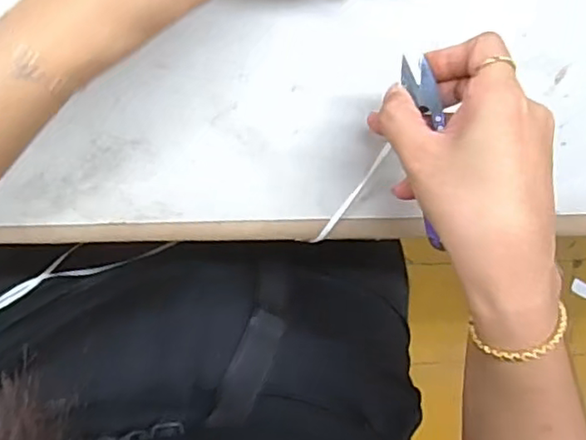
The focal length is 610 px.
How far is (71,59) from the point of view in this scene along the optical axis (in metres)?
0.23

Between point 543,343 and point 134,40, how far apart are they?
221 mm

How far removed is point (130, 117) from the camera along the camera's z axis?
358 mm

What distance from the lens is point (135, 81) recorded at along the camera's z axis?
1.165 feet

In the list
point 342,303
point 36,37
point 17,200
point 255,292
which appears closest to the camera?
point 36,37

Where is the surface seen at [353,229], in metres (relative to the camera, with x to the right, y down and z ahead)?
(0.038, 0.004, 0.390)

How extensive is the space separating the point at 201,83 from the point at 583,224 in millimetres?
275

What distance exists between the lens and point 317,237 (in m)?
0.39

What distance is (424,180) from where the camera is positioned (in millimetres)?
284

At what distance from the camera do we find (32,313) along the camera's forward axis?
480 mm

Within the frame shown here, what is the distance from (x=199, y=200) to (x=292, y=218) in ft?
0.19

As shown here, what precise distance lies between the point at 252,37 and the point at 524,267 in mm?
202

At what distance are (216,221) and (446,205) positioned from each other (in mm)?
157

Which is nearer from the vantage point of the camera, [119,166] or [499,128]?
[499,128]

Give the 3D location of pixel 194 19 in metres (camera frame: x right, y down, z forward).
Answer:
(-0.059, -0.120, 0.352)

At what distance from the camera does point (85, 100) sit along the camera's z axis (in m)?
0.35

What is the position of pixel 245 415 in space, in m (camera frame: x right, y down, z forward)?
(-0.027, 0.109, 0.375)

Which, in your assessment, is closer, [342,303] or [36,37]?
[36,37]

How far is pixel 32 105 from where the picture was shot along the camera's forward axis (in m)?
0.24

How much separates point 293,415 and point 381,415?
0.07 metres

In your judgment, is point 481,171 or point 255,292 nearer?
point 481,171

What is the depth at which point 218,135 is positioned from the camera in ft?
1.21

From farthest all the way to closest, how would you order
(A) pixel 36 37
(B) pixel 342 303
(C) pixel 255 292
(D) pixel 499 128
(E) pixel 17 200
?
(B) pixel 342 303
(C) pixel 255 292
(E) pixel 17 200
(D) pixel 499 128
(A) pixel 36 37
